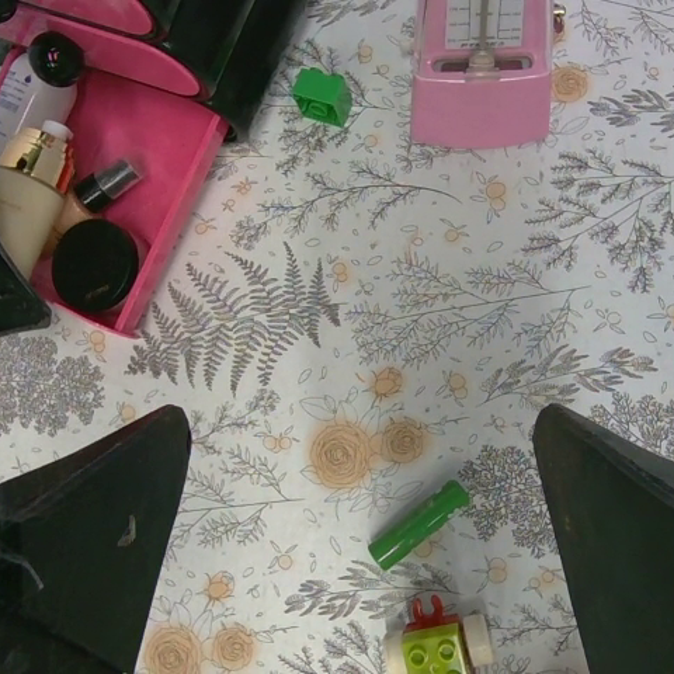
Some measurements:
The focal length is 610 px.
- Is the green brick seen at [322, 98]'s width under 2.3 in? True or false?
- true
